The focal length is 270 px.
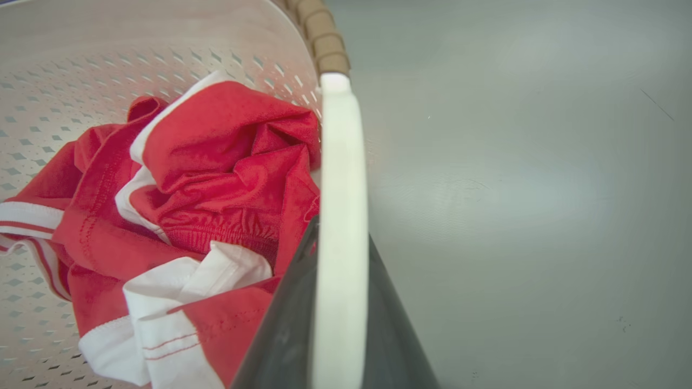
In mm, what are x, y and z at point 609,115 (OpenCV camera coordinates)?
(306, -116, 296)

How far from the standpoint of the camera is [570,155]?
11.94 inches

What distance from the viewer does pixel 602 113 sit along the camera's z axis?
29.7 centimetres

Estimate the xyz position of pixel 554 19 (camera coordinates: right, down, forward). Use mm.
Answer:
(253, -239, 307)

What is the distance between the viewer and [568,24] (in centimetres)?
30.4

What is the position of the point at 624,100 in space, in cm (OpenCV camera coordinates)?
(32.3, -13.4, 29.2)

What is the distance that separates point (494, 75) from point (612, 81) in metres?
0.133

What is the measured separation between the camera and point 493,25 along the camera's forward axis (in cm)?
32.3

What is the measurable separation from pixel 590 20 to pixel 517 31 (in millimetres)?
83

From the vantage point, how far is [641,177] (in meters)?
0.286

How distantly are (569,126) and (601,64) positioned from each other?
0.083 m

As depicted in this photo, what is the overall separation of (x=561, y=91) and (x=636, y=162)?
0.385 feet

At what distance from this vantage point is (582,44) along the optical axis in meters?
0.301

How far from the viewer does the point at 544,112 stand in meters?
0.311

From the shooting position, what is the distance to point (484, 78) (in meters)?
0.320

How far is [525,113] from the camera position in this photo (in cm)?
31.3
